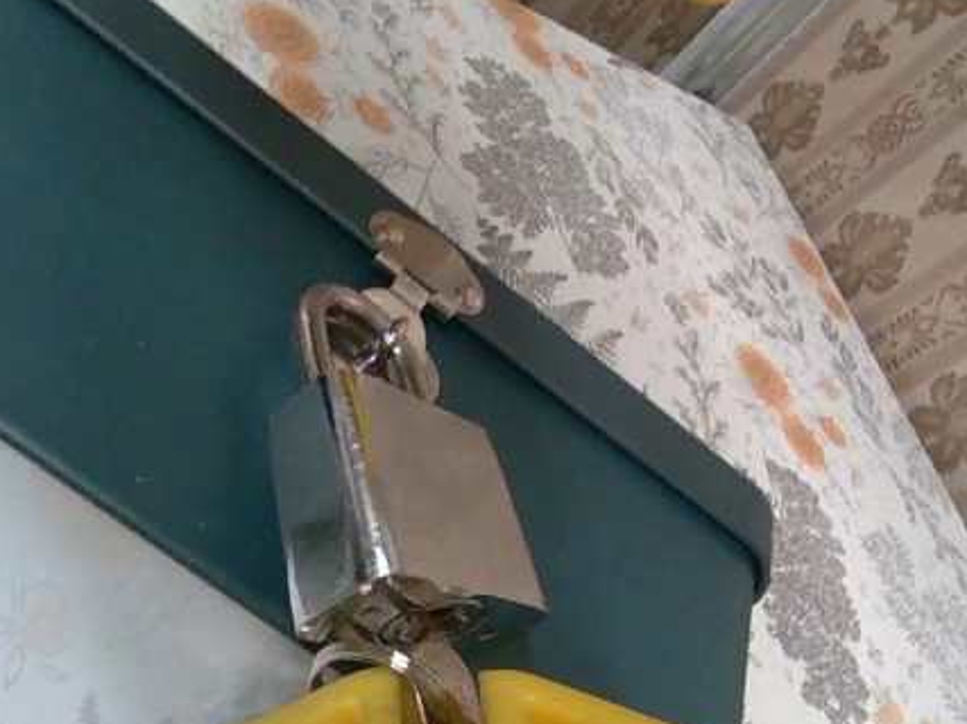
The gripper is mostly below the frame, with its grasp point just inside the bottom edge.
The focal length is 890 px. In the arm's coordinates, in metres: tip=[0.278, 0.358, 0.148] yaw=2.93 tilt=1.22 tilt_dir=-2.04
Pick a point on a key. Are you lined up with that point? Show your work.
Key: pixel (442, 707)
Spot straight below the gripper: (443, 713)
Offset right in the picture ≈ -0.005 m
Offset up in the picture ≈ -0.002 m
Picture right, in the arm's axes = (cos(yaw), sin(yaw)) = (cos(2.93), sin(2.93)) = (-0.978, 0.210)
Picture up, in the arm's axes = (-sin(yaw), cos(yaw)) = (-0.210, -0.978)
Move = offset right × picture right + offset up × picture up = -0.005 × (-0.978, 0.210) + (-0.002) × (-0.210, -0.978) = (0.005, 0.001) m
New position = tip + move = (0.278, 0.358) + (0.005, 0.001) = (0.283, 0.359) m
Length of the move = √(0.005² + 0.001²) = 0.005 m
Lined up (within 0.02 m)? 0.005 < 0.02, so yes
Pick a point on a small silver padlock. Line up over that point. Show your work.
Small silver padlock: pixel (415, 514)
Spot straight below the gripper: (443, 713)
Offset right in the picture ≈ -0.011 m
Offset up in the picture ≈ 0.015 m
Picture right, in the arm's axes = (cos(yaw), sin(yaw)) = (cos(2.93), sin(2.93)) = (-0.978, 0.210)
Picture up, in the arm's axes = (-sin(yaw), cos(yaw)) = (-0.210, -0.978)
Move = offset right × picture right + offset up × picture up = -0.011 × (-0.978, 0.210) + 0.015 × (-0.210, -0.978) = (0.008, -0.017) m
New position = tip + move = (0.278, 0.358) + (0.008, -0.017) = (0.286, 0.341) m
Length of the move = √(0.008² + (-0.017)²) = 0.019 m
Lined up to begin with (within 0.02 m)? 0.019 < 0.02, so yes
